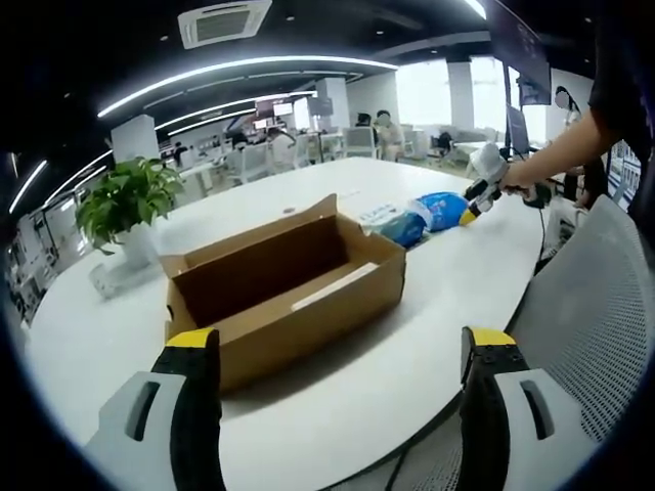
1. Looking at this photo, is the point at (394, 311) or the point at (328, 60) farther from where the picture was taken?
point at (328, 60)
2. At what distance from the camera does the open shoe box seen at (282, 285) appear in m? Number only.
0.341
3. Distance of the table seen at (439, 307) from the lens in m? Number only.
0.272
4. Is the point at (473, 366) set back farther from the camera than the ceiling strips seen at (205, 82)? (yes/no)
no
